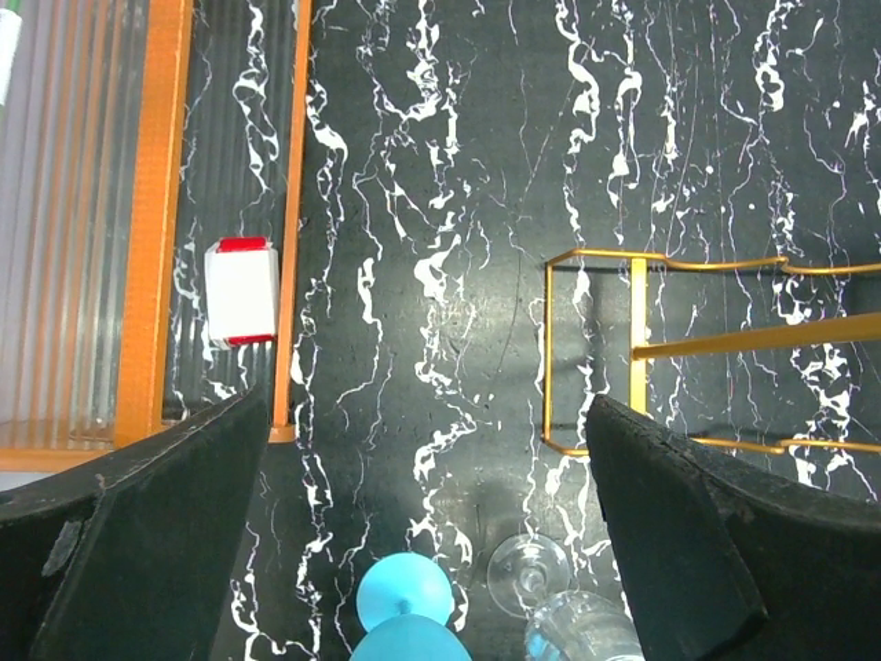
How far does the arm still need to advance before the fingertips are even with the small white-and-red box at (241, 292) (cm)? Tell me briefly.
20.2 cm in the pointing direction.
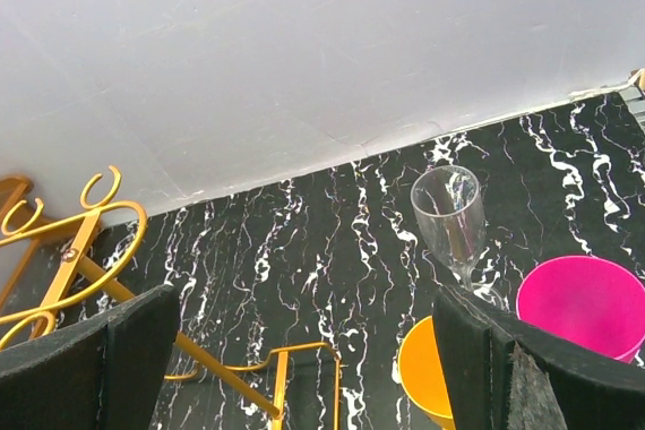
How far does the arm still need to advance before the fingertips are even with the magenta goblet (cm)? Tell me briefly.
10.0 cm in the pointing direction.
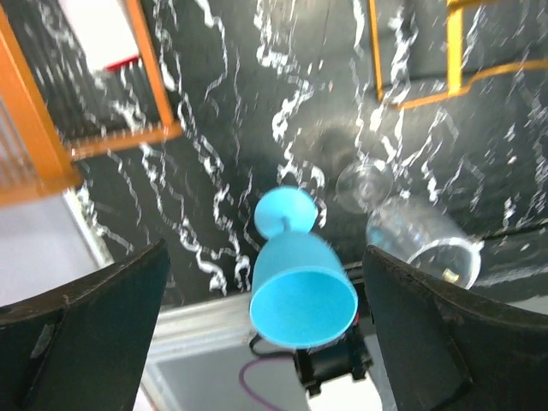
How far does the arm still need to advance before the fingertips are even with the blue goblet at (300, 287) (cm)? Tell me briefly.
6.3 cm in the pointing direction.
